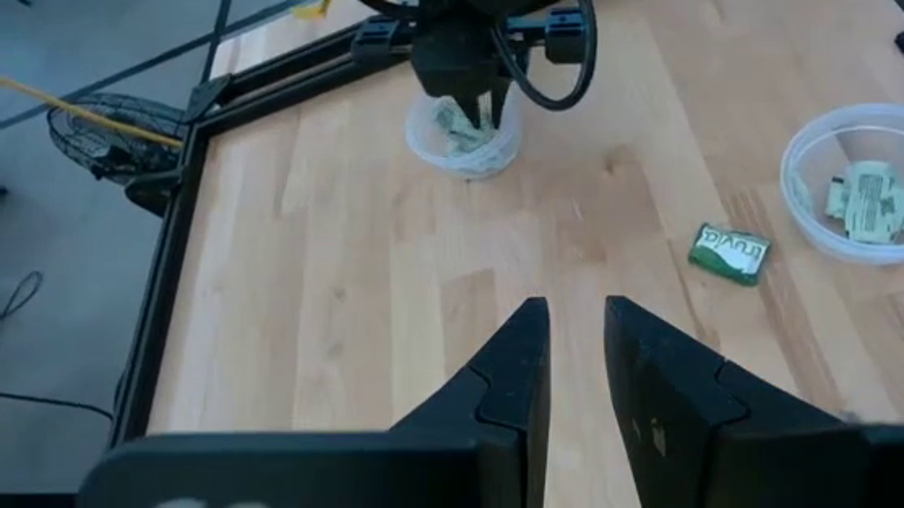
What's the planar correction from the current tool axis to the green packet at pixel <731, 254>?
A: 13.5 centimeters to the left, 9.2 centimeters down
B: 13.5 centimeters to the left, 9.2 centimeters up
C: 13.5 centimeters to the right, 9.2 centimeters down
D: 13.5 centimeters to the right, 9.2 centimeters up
C
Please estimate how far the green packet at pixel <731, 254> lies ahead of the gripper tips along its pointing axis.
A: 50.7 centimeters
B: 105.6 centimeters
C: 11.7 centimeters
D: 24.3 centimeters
D
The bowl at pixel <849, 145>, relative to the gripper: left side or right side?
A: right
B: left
A
